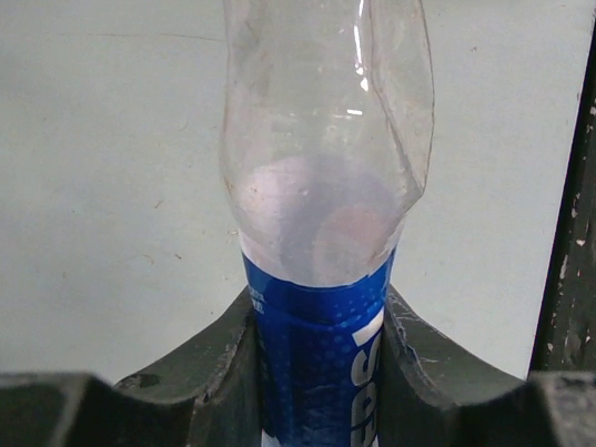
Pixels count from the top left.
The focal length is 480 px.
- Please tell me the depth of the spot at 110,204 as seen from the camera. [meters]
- 0.319 meters
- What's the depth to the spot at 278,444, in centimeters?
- 11.8 centimeters
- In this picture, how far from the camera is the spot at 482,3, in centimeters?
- 30.9 centimeters
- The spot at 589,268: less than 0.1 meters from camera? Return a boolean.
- False
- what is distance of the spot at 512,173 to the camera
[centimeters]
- 28.3 centimeters
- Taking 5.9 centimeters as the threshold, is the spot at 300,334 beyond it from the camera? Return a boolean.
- True
